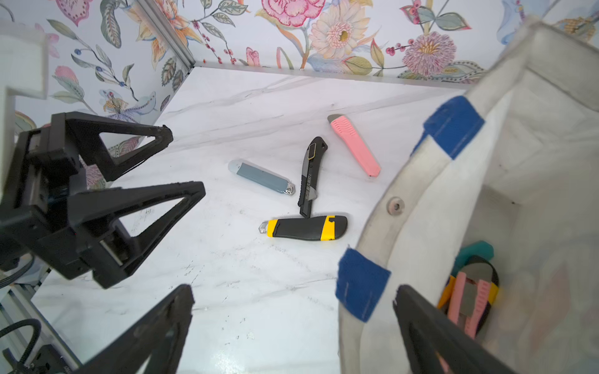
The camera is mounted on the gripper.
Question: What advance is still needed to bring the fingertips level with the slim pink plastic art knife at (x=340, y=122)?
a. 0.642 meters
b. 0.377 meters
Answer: b

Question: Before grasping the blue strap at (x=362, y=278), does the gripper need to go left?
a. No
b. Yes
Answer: a

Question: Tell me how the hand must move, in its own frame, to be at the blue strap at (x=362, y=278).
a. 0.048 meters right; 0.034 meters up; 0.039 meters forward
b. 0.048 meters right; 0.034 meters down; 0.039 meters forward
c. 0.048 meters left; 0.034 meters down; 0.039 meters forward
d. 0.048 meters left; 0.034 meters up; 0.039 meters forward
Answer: b

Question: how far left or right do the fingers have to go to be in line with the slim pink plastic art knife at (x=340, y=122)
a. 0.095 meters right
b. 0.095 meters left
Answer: a

